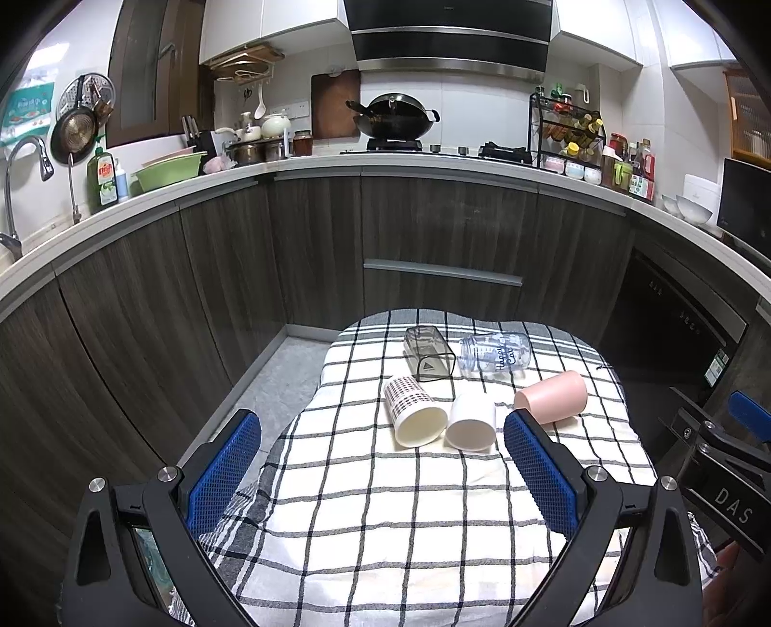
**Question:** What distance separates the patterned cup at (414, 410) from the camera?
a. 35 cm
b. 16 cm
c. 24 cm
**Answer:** a

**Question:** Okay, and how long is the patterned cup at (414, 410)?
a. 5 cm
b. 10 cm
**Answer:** b

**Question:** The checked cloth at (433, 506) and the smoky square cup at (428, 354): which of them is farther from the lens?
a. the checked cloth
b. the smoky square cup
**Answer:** b

